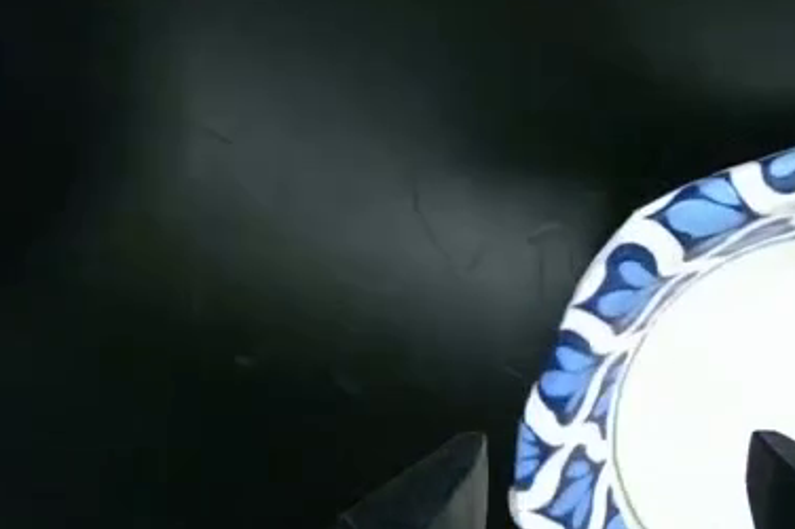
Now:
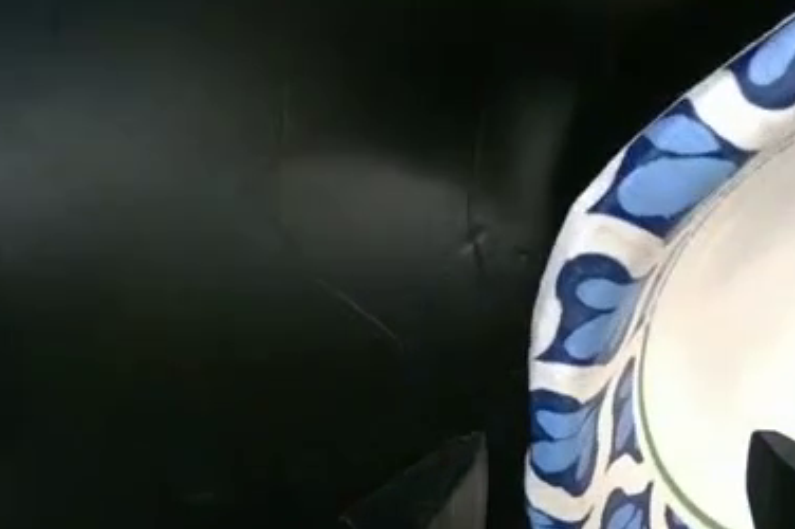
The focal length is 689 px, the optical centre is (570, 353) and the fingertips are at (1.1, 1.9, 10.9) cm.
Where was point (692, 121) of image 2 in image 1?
[727, 184]
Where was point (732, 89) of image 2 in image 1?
[757, 173]
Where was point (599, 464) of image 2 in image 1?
[580, 413]
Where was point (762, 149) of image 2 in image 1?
[764, 215]
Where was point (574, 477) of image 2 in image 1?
[564, 407]
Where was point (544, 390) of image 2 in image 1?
[570, 330]
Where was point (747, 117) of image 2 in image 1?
[761, 192]
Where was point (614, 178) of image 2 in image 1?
[669, 201]
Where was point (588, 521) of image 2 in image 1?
[560, 453]
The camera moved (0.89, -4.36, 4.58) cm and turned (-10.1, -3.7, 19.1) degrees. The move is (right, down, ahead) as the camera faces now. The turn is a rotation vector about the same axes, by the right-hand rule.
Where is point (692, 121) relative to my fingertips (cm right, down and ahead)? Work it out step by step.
Same point in image 1: (727, 184)
Lens distortion: small
Without the rotation = (727, 184) rotated by (10.1, 3.7, -19.1) degrees = (695, -8)
Disparity in y = -8 - 121 = -129 px
Pixels from centre = -8 - 353 = -361 px
Depth = (focal length * move down - pixels from centre * move ahead) / disparity = (689 * (-4.36) - (-361) * 4.58) / (-129) = (-3004.04 - (-1653.38)) / (-129) = -1350.66 / (-129) = 10.5 cm
Right of the camera = (x - centre x) * depth / focal length = (692 - 570) * 10.5 / 689 = 1.9 cm
Down from the camera = (y - centre y) * depth / focal length = (121 - 353) * 10.5 / 689 = -3.5 cm
Offset = (right, down, depth) - fingertips = (1.9, -3.5, 10.5) - (1.1, 1.9, 10.9) = (0.8, -5.4, -0.4) cm
Between the fingers? no
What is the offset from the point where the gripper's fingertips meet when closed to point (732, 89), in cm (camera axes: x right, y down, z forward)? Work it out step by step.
Same point in image 1: (757, 173)
Lens distortion: small
Without the rotation = (757, 173) rotated by (10.1, 3.7, -19.1) degrees = (723, -33)
Disparity in y = -33 - 89 = -122 px
Pixels from centre = -33 - 353 = -386 px
Depth = (focal length * move down - pixels from centre * move ahead) / disparity = (689 * (-4.36) - (-386) * 4.58) / (-122) = (-3004.04 - (-1767.88)) / (-122) = -1236.16 / (-122) = 10.1 cm
Right of the camera = (x - centre x) * depth / focal length = (732 - 570) * 10.1 / 689 = 2.4 cm
Down from the camera = (y - centre y) * depth / focal length = (89 - 353) * 10.1 / 689 = -3.9 cm
Offset = (right, down, depth) - fingertips = (2.4, -3.9, 10.1) - (1.1, 1.9, 10.9) = (1.3, -5.8, -0.8) cm
Between the fingers? no
